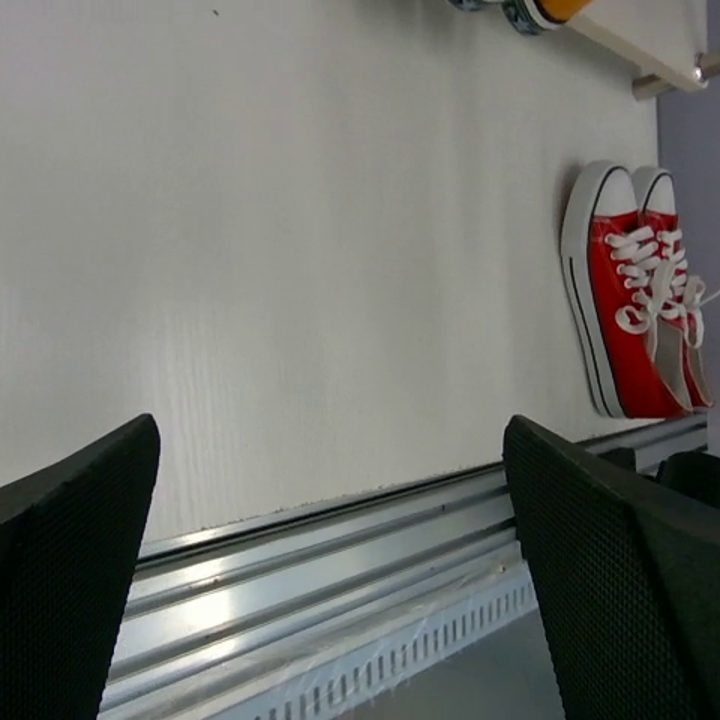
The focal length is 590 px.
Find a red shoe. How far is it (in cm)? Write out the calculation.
Position in the image: (617, 288)
Opposite edges: (591, 163), (651, 417)
Apparent size = √((651 − 591)² + (417 − 163)²) = 261 px
Actual size ≈ 24.8 cm
Distance = focal length × actual size ÷ apparent size = 590 × 24.8 ÷ 261 = 56.1 cm
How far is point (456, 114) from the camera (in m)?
0.460
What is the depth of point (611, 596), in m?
0.094
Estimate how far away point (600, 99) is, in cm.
59.8
